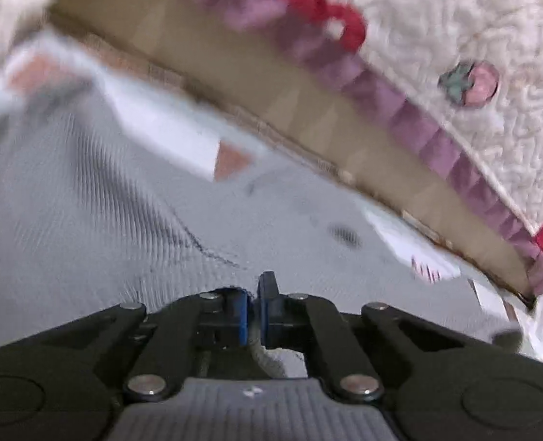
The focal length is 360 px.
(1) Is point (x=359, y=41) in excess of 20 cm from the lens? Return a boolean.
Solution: True
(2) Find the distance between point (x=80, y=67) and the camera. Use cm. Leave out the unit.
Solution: 28.9
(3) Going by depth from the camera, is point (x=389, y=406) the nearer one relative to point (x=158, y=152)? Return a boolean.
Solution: True
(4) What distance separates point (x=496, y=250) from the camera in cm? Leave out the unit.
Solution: 57.4
